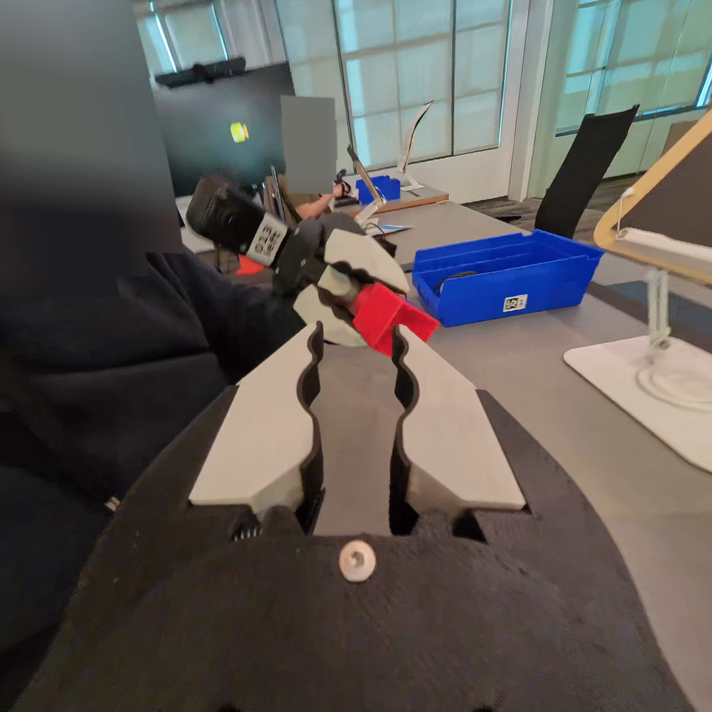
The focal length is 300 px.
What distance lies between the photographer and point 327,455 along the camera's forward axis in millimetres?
371

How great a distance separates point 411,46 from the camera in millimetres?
3980

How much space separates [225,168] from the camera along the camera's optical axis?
337.8 centimetres

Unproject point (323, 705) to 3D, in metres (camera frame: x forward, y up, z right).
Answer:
(0.036, -0.043, -0.004)

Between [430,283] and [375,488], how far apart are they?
53.4 cm

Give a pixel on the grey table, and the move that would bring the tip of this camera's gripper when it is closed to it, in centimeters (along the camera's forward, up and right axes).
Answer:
(545, 397), offset (24.0, -6.9, 24.8)

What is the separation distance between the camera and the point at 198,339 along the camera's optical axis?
0.36 meters

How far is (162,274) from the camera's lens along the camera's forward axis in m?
0.34

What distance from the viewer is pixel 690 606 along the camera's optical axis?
210mm

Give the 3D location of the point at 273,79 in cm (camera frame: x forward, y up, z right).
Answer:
(297.6, 275.8, -82.2)

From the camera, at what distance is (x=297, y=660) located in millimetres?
40

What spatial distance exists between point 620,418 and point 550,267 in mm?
286

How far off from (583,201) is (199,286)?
1323 mm

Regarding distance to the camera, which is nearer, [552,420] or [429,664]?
[429,664]

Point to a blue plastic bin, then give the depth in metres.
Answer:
(501,277), 0.522 metres

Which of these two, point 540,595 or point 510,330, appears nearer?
point 540,595

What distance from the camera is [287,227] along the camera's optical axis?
10.77 inches

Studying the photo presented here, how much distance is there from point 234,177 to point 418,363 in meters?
4.15
